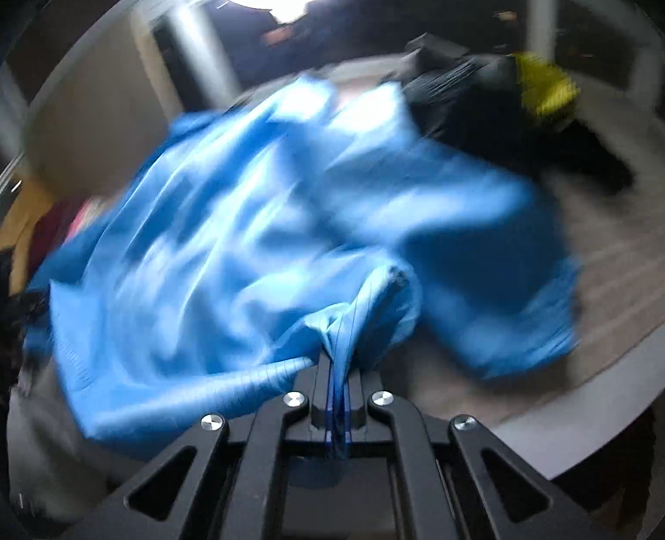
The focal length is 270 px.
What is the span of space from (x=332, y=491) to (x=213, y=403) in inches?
4.33

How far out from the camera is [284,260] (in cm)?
24.2

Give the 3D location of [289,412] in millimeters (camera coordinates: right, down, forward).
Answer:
(-13, 42, 70)

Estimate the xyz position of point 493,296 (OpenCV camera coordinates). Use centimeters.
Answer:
(11.8, 1.9, 17.1)

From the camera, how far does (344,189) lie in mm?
218

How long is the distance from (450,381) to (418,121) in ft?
0.705

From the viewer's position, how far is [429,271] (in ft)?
0.609

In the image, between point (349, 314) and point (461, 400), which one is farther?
point (461, 400)

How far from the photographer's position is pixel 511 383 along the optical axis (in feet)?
0.504

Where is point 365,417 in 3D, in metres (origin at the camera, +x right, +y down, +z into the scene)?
(0.010, 0.044, 0.071)

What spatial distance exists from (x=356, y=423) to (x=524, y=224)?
183mm

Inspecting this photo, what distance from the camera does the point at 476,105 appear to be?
17.8 centimetres

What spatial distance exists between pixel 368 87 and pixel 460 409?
0.510 metres

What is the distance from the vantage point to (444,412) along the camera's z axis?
0.158 m

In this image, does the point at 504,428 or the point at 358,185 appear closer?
the point at 504,428

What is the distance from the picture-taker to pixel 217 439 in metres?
0.057

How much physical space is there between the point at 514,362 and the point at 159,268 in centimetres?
38.2

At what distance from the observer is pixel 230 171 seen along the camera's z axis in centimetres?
32.1

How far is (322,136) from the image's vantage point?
241 millimetres

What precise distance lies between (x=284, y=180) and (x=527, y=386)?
1.003ft

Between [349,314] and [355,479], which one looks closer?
[349,314]

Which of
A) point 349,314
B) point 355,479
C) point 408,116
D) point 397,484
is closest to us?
point 397,484

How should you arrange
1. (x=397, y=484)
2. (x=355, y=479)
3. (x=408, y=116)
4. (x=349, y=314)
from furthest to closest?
(x=408, y=116), (x=355, y=479), (x=349, y=314), (x=397, y=484)
